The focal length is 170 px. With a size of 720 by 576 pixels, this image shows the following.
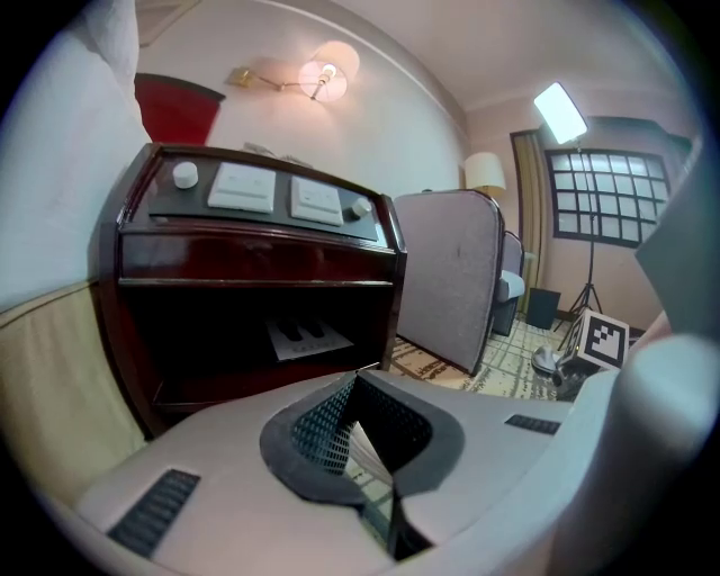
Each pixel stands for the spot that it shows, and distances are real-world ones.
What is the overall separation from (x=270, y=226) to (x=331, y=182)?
16.4 cm

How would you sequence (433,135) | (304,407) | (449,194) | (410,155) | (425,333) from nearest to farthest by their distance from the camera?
1. (304,407)
2. (449,194)
3. (425,333)
4. (410,155)
5. (433,135)

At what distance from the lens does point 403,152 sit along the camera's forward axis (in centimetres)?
100.7

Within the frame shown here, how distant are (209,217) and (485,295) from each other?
2.218 feet

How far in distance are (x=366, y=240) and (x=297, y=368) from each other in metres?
0.290

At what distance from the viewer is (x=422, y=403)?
6.4 cm

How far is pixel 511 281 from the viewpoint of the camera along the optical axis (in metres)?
0.501

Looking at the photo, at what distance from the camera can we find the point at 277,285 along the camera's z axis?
8.81 inches

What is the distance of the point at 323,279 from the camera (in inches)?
10.39

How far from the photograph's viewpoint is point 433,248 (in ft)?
2.083

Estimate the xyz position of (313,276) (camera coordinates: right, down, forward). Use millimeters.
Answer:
(-64, -12, 253)

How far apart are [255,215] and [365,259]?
189 mm

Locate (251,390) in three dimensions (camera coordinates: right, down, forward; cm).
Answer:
(-17.5, 17.9, 23.2)

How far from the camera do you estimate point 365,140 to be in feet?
2.694

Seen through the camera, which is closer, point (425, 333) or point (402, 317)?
point (425, 333)

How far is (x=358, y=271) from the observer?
29.9 centimetres

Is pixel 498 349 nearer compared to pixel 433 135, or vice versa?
pixel 498 349

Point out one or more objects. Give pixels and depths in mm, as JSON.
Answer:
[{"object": "sheet", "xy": [307, 336], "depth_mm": 458}, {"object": "nightstand", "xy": [248, 241], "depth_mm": 194}]
